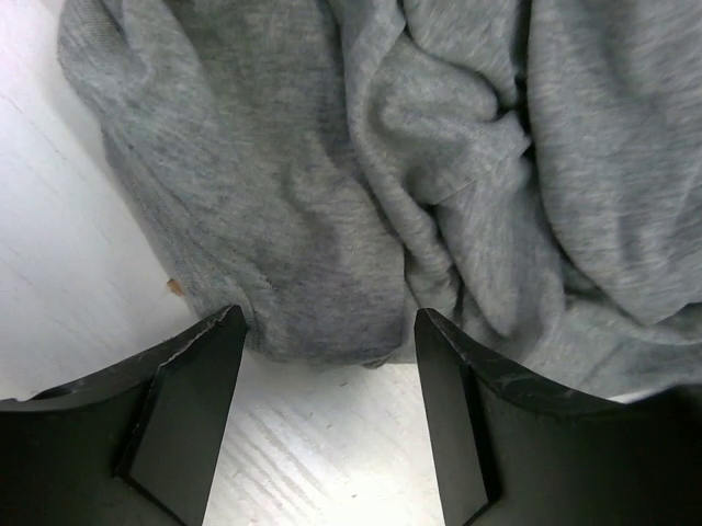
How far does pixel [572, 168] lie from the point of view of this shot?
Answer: 5.0 in or so.
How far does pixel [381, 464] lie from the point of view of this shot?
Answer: 6.9 in or so.
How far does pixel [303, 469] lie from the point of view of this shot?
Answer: 6.5 in or so.
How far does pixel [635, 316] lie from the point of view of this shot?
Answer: 5.7 in or so.
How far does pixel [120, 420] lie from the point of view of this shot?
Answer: 2.8 in or so.
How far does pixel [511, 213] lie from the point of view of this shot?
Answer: 5.3 in or so.
